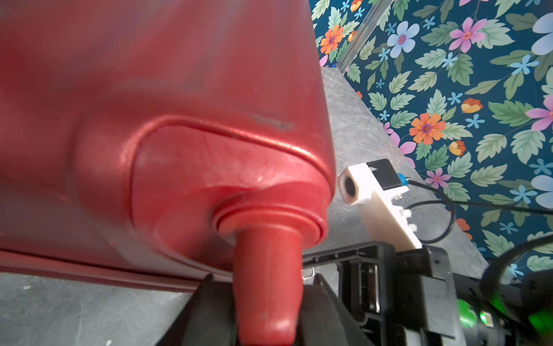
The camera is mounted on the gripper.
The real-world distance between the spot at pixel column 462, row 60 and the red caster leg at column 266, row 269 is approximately 72.1 centimeters.
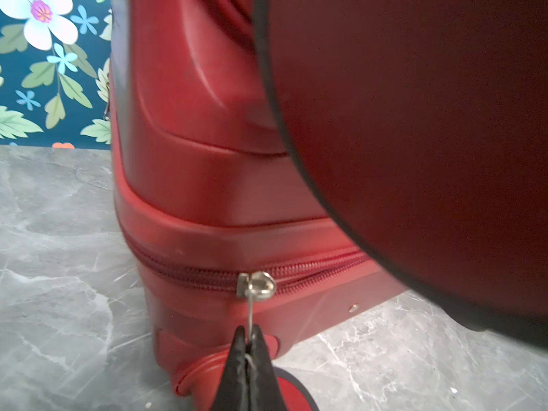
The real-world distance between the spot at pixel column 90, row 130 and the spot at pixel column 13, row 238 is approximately 24.9 centimeters.
